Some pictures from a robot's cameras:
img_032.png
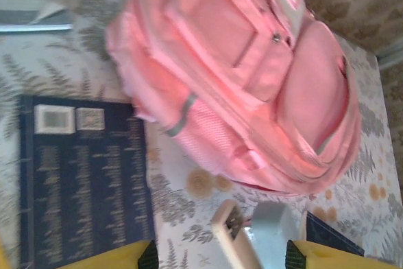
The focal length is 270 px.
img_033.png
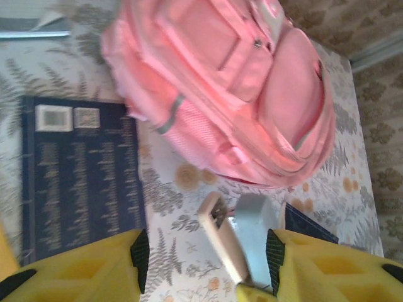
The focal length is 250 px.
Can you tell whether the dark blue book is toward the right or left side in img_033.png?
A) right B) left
B) left
